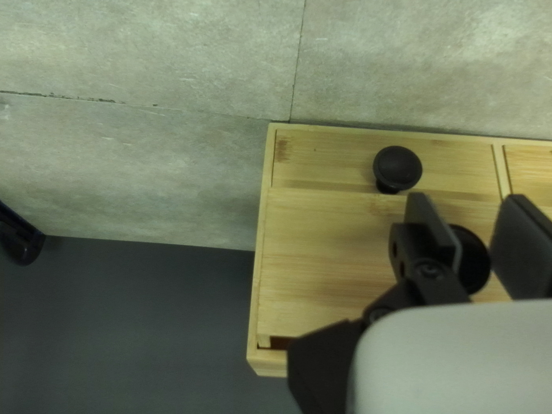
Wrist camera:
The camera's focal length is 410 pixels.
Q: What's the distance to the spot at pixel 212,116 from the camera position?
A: around 30.2 centimetres
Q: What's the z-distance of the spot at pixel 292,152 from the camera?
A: around 28.4 centimetres
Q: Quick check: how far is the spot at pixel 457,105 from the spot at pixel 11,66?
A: around 29.1 centimetres
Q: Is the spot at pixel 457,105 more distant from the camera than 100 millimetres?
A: yep
